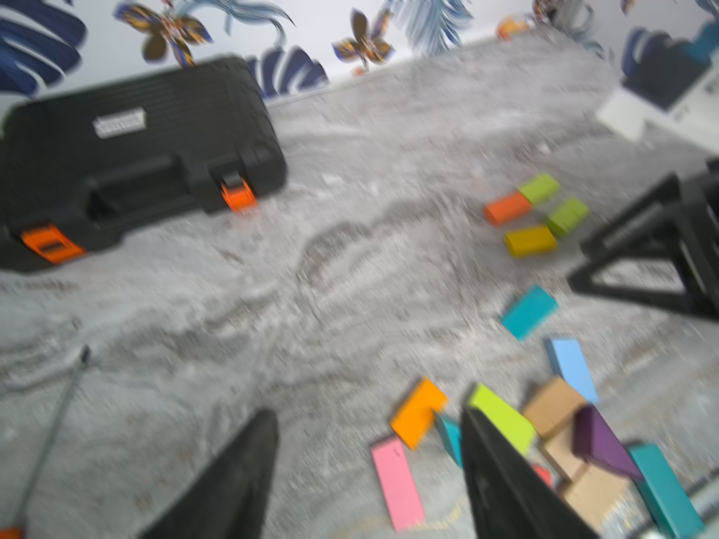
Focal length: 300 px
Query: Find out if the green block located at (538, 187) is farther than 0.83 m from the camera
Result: No
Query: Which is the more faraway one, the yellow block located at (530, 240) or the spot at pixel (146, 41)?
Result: The spot at pixel (146, 41)
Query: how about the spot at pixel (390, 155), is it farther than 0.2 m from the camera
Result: Yes
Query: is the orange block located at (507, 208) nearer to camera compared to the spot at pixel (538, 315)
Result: No
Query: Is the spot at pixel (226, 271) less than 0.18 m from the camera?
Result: No
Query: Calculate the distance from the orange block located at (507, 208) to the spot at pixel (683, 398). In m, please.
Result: Around 0.265 m
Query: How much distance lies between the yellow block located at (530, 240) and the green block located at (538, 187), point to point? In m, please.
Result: Around 0.092 m
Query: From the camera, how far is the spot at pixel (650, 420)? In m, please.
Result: Around 0.299 m
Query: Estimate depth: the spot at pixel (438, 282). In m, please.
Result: Around 0.382 m
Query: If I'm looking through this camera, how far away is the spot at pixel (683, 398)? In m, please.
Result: Around 0.306 m
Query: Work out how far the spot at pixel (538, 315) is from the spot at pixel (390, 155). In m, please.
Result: Around 0.314 m
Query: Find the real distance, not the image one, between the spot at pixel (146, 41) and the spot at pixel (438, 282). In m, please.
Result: Around 0.577 m
